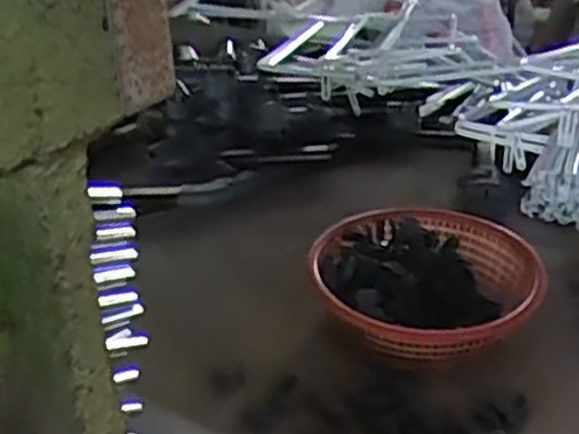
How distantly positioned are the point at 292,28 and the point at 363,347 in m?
1.551

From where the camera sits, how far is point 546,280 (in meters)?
1.081

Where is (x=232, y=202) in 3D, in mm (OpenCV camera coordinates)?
(-94, -24, 1304)

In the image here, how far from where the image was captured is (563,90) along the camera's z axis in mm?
1646

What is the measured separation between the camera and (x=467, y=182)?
4.631 feet

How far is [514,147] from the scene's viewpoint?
4.685 feet

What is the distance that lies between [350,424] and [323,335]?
0.117 metres

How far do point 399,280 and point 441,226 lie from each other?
152mm

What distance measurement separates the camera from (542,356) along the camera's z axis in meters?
0.965

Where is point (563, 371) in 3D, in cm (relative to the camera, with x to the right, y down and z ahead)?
(33.2, 18.8, 96.3)

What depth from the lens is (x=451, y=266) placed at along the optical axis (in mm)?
1139

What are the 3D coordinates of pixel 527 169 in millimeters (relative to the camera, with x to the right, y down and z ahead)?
(425, -85, 1419)

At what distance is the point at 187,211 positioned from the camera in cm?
127.8

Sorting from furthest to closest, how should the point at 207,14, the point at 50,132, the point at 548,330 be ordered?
the point at 207,14, the point at 548,330, the point at 50,132

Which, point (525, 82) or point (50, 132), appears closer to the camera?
point (50, 132)

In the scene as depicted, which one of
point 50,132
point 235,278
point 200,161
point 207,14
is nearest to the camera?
point 50,132

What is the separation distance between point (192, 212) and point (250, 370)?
381 millimetres

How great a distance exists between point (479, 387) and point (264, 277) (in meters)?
0.488

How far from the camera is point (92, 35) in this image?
0.502 ft

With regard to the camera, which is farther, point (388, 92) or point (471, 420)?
point (388, 92)

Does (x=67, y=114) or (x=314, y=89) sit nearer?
(x=67, y=114)

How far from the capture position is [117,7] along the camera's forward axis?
0.157m

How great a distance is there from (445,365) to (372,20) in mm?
1425
